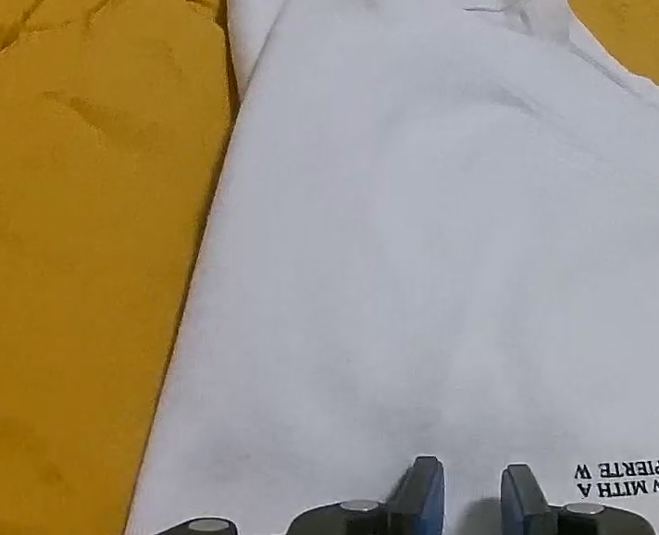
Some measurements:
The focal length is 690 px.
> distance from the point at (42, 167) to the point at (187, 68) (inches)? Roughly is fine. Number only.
3
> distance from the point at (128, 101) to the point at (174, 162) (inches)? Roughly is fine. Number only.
1
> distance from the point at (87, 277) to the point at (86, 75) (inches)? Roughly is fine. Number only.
3
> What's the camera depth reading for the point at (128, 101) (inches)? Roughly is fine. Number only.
8
